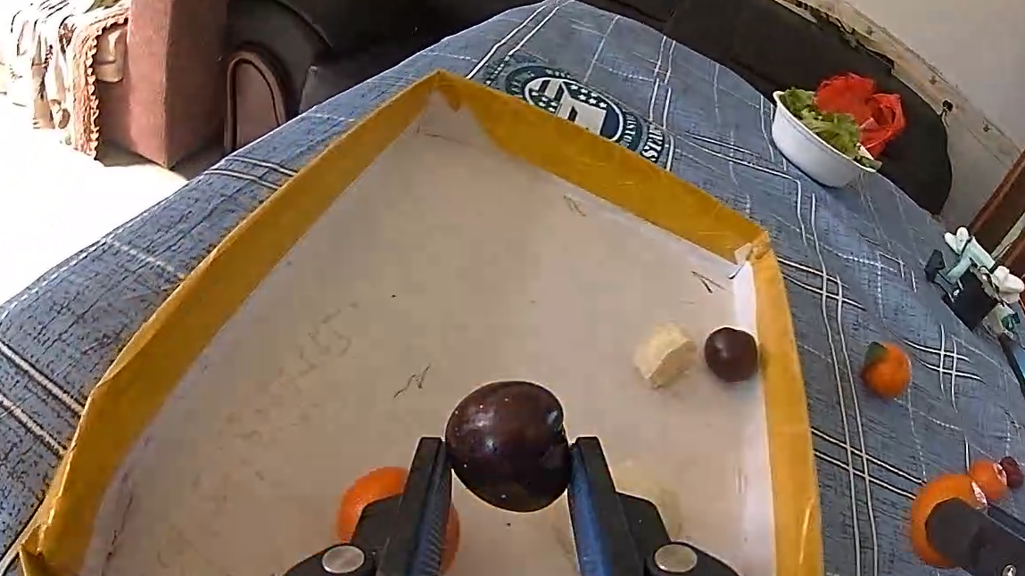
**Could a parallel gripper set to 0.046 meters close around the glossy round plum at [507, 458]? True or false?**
True

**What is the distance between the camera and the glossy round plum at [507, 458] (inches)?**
4.2

